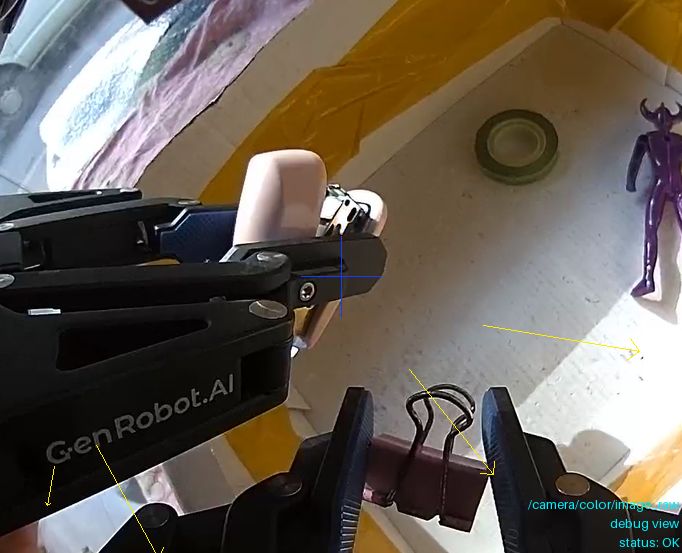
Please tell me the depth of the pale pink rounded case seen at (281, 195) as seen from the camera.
12.2 cm

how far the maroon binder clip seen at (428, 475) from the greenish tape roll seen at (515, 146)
19.5 cm

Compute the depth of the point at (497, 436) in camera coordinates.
9.1 cm

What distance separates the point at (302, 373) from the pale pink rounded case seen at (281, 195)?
15.5 cm

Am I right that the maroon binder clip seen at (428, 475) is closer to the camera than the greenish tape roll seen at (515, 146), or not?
yes

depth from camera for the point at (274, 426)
20.2 cm

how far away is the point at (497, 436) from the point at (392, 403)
13.9 cm

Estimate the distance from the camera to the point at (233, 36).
41.5 cm

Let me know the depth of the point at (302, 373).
25.5 cm

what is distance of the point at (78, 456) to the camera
4.7 cm

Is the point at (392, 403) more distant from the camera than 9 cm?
yes

